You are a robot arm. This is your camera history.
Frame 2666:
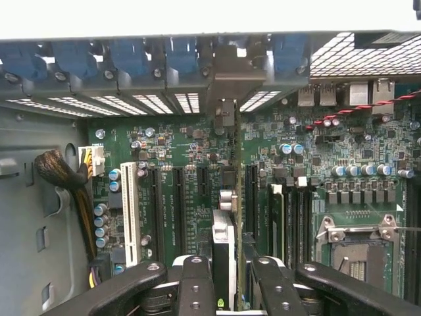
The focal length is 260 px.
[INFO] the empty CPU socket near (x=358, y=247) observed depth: 0.227 m
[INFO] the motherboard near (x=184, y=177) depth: 0.217 m
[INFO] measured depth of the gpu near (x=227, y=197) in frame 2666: 0.155 m
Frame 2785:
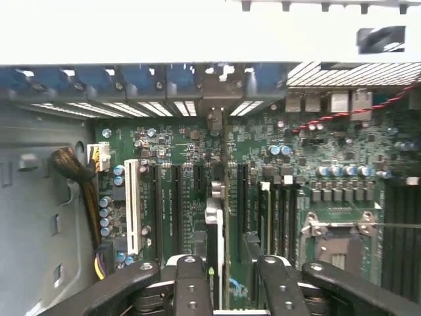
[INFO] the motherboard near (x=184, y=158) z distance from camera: 0.243 m
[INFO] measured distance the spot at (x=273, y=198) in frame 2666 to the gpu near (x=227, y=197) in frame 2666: 0.069 m
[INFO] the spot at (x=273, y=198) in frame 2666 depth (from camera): 0.210 m
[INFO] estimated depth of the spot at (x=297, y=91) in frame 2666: 0.206 m
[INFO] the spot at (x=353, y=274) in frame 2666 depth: 0.230 m
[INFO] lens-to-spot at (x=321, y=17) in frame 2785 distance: 0.091 m
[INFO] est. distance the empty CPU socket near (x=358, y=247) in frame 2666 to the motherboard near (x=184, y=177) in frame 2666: 0.165 m
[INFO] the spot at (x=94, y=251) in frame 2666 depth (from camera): 0.218 m
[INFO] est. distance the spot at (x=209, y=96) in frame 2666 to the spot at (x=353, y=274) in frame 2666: 0.210 m
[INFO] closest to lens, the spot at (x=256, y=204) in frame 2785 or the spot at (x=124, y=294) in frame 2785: The spot at (x=124, y=294) in frame 2785
